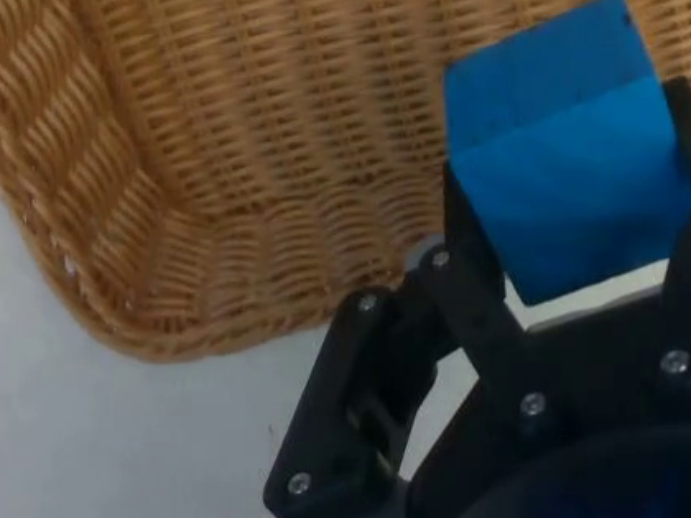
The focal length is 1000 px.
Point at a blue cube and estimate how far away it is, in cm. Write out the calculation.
Pixel: (571, 189)
Edge pixels: (468, 200), (668, 112)
Size in pixels = √((668 - 468)² + (200 - 112)²) = 219 px
Real size ≈ 4.2 cm
Depth = focal length · real size / size in pixels = 1000 · 4.2 / 219 = 19.2 cm
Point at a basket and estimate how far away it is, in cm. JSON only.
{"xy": [76, 170], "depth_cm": 34.8}
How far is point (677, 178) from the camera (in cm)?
19.6
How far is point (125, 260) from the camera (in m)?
0.362
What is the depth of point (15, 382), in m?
0.440
